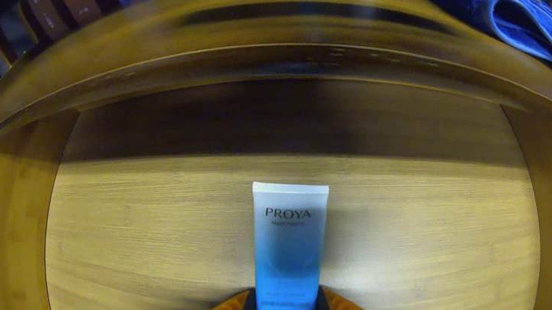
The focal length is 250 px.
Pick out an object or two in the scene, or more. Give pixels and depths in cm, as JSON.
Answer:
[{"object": "open drawer", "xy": [138, 233], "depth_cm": 14.9}]

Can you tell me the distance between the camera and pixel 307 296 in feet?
0.357

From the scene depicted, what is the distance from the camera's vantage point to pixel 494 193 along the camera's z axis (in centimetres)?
13.6

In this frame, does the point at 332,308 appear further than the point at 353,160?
No

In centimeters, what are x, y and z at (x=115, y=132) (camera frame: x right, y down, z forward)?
(-14.2, -3.0, 18.8)

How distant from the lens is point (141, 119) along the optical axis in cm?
18.9

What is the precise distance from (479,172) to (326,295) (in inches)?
6.15

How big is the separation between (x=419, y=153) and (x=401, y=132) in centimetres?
2.2

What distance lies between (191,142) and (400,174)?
5.82 inches

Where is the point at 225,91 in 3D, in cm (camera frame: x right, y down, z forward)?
(-4.0, -5.9, 18.9)

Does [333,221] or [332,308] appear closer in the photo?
[332,308]

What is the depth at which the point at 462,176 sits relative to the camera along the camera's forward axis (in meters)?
0.145

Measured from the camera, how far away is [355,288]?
123 mm

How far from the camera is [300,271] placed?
0.111 m

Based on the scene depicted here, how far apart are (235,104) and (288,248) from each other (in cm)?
12.4

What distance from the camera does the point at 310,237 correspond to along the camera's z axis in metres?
0.113

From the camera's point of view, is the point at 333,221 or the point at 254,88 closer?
the point at 333,221

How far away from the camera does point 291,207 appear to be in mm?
116
